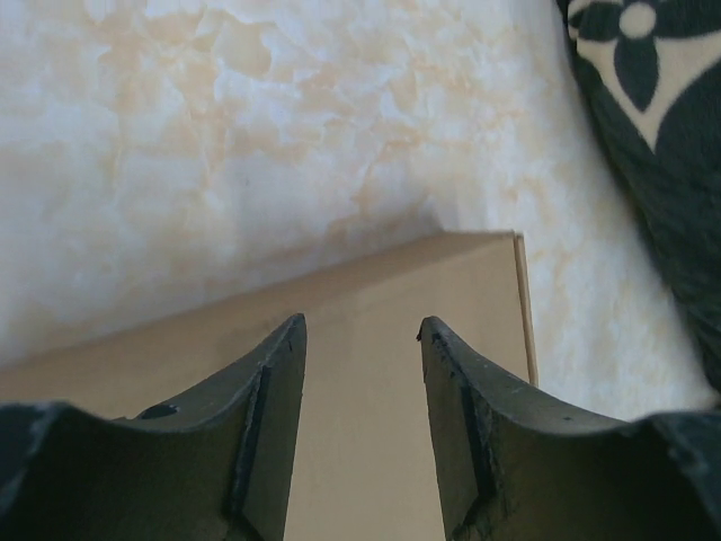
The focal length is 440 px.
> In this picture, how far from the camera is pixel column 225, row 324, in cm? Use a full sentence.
The depth of pixel column 225, row 324 is 18 centimeters.
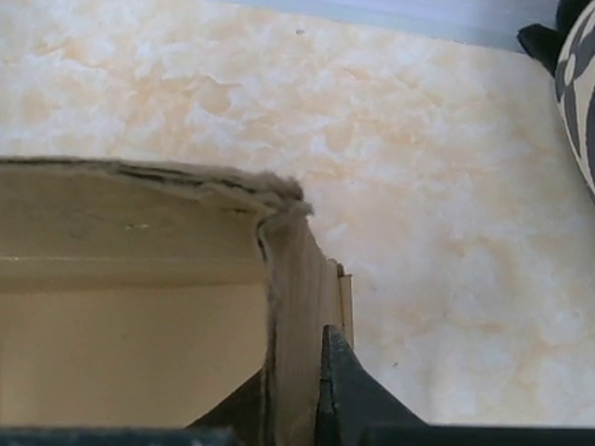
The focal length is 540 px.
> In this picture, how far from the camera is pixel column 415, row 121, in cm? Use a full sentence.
The depth of pixel column 415, row 121 is 39 centimeters.
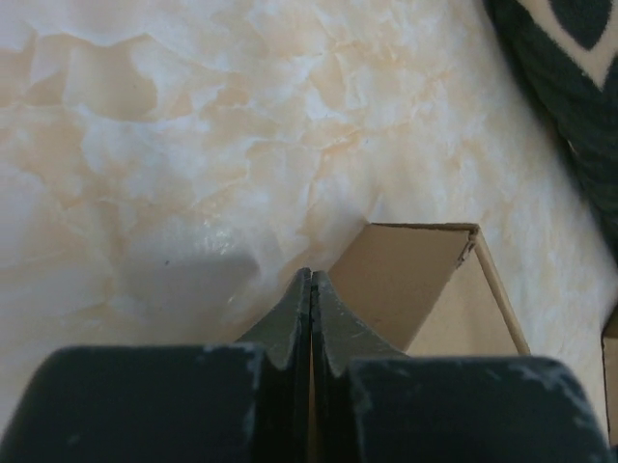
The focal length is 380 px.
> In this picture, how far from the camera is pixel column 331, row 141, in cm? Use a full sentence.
The depth of pixel column 331, row 141 is 18 centimeters.
